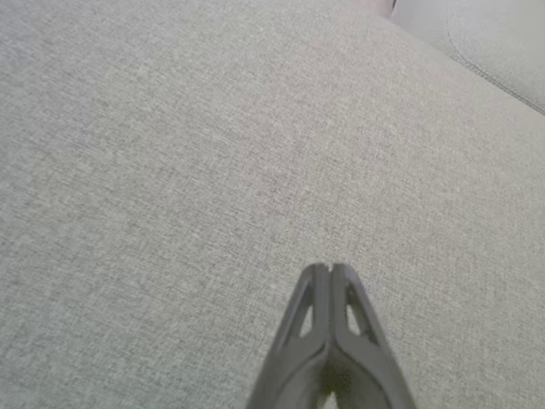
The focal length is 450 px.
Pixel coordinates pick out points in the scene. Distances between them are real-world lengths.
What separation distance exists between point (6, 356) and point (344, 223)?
14.2 cm

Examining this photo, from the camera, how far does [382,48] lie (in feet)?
1.193

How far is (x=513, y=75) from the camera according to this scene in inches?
24.72

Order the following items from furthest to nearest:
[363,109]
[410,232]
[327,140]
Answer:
[363,109], [327,140], [410,232]

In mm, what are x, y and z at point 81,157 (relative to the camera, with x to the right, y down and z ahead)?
(-75, -18, 191)

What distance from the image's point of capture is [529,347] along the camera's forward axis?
208 millimetres

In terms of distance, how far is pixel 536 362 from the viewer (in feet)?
0.666

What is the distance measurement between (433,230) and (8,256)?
0.190 metres

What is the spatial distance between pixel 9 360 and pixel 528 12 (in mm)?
1039

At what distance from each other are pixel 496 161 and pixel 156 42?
231 millimetres

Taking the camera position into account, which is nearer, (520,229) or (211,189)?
(211,189)

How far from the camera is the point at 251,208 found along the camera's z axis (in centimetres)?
20.1

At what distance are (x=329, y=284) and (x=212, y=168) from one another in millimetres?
126

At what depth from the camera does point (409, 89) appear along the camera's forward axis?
0.326 metres

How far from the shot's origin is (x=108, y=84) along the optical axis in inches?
8.59

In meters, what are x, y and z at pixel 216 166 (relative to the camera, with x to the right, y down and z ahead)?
(-0.024, -0.017, 0.210)

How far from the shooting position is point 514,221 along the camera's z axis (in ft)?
0.867

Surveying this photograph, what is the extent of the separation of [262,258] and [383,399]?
0.413 ft

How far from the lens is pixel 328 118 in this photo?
0.858 ft

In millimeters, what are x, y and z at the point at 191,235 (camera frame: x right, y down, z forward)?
(-32, 13, 185)

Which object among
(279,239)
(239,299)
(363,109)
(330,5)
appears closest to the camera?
(239,299)

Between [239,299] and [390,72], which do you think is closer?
[239,299]

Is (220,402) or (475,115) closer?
(220,402)
